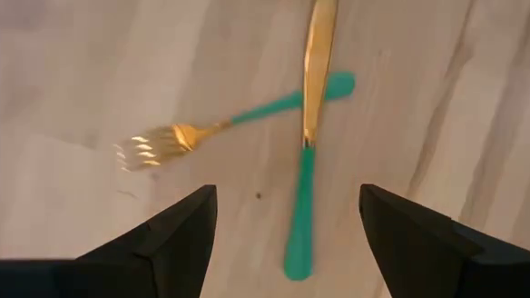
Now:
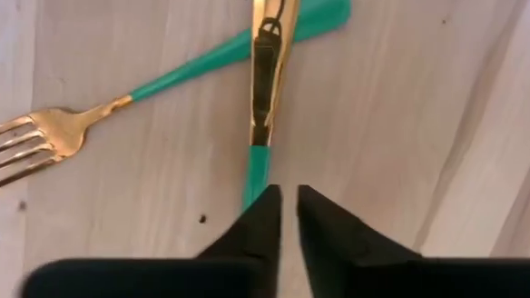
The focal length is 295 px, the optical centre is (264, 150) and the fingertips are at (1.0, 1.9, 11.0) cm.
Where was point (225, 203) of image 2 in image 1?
[275, 188]
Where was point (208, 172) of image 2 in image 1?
[265, 167]
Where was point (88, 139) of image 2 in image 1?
[201, 145]
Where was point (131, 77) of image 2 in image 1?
[231, 111]
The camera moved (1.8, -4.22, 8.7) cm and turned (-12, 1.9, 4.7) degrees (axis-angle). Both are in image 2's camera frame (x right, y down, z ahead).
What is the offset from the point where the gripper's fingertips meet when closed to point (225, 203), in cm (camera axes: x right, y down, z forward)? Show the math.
In image 1: (275, 188)
Lens distortion: small
Without the rotation = (275, 188) rotated by (12, -1.9, -4.7) degrees = (266, 125)
Parallax in y = 125 - 203 = -78 px
Pixels from centre = 125 - 150 = -25 px
Depth = (focal length · move down - pixels from centre · move ahead) / parallax = (295 · (-4.22) - (-25) · 8.7) / (-78) = (-1244.9 - (-217.5)) / (-78) = -1027.4 / (-78) = 13.2 cm
Right of the camera = (x - centre x) · depth / focal length = (225 - 264) · 13.2 / 295 = -1.7 cm
Down from the camera = (y - centre y) · depth / focal length = (203 - 150) · 13.2 / 295 = 2.4 cm
From the fingertips = (right, down, depth) - fingertips = (-1.7, 2.4, 13.2) - (1.0, 1.9, 11.0) = (-2.7, 0.5, 2.2) cm
Between the fingers? no
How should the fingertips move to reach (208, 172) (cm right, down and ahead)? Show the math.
In image 1: (265, 167)
Lens distortion: small
Without the rotation = (265, 167) rotated by (12, -1.9, -4.7) degrees = (254, 105)
Parallax in y = 105 - 172 = -67 px
Pixels from centre = 105 - 150 = -45 px
Depth = (focal length · move down - pixels from centre · move ahead) / parallax = (295 · (-4.22) - (-45) · 8.7) / (-67) = (-1244.9 - (-391.5)) / (-67) = -853.4 / (-67) = 12.7 cm
Right of the camera = (x - centre x) · depth / focal length = (208 - 264) · 12.7 / 295 = -2.4 cm
Down from the camera = (y - centre y) · depth / focal length = (172 - 150) · 12.7 / 295 = 0.9 cm
From the fingertips = (right, down, depth) - fingertips = (-2.4, 0.9, 12.7) - (1.0, 1.9, 11.0) = (-3.4, -1.0, 1.7) cm
Between the fingers? no
